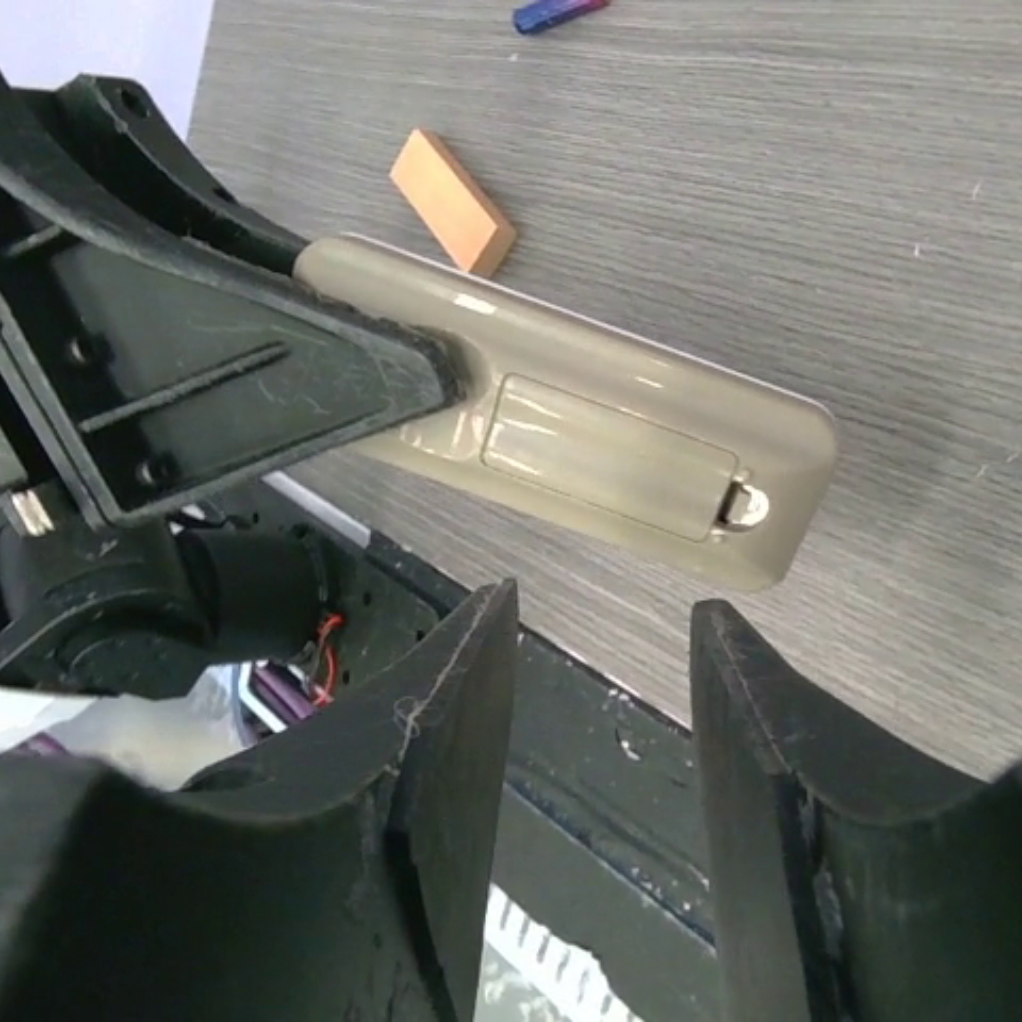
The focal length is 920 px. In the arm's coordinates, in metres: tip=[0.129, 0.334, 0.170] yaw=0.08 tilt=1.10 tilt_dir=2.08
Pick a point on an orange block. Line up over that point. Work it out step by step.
Orange block: pixel (465, 222)
Going straight down, the gripper lands at: (951, 598)
Error right in the picture ≈ -0.189 m
Error up in the picture ≈ 0.153 m
Picture right, in the arm's axes = (cos(yaw), sin(yaw)) = (cos(0.08), sin(0.08)) = (0.997, 0.080)
Picture up, in the arm's axes = (-sin(yaw), cos(yaw)) = (-0.080, 0.997)
Move = error right × picture right + error up × picture up = -0.189 × (0.997, 0.080) + 0.153 × (-0.080, 0.997) = (-0.201, 0.137) m
Target = tip + move = (0.129, 0.334) + (-0.201, 0.137) = (-0.072, 0.471) m
Distance to move = √((-0.201)² + 0.137²) = 0.243 m
Lined up to begin with (within 0.02 m)? 0.243 ≥ 0.02, so no
